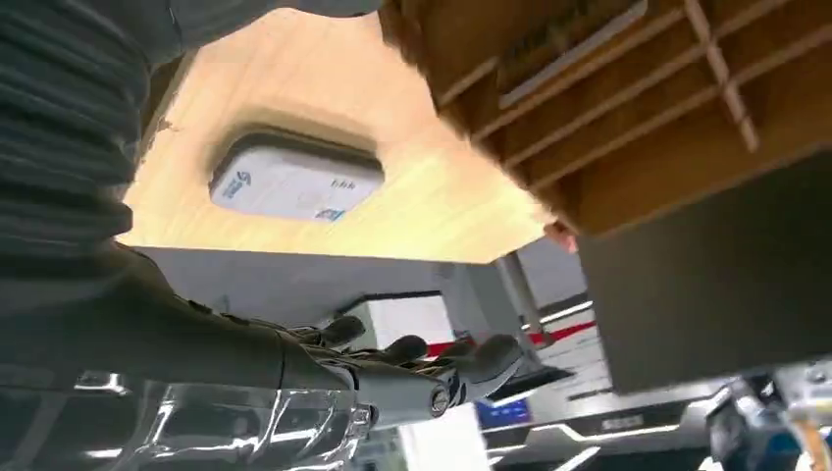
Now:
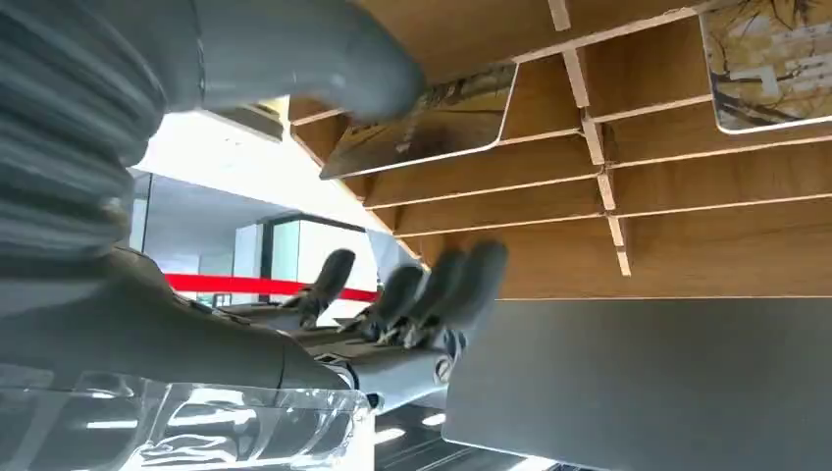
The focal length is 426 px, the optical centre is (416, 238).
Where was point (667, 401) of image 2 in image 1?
out of view
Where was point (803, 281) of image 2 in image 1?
out of view
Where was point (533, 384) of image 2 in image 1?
[686, 308]
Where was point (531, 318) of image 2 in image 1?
[657, 251]
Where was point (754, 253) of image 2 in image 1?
out of view
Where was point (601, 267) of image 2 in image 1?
[720, 149]
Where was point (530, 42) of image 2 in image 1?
out of view
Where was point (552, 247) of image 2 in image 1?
[664, 154]
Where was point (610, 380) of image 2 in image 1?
[766, 273]
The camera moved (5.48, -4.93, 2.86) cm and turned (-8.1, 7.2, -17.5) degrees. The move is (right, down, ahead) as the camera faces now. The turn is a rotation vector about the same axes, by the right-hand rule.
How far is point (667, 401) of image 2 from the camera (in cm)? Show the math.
Same point in image 1: out of view, so can't triangulate
Depth ≈ 26.0 cm
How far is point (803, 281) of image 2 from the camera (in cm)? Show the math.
Same point in image 1: out of view, so can't triangulate
Depth ≈ 17.2 cm
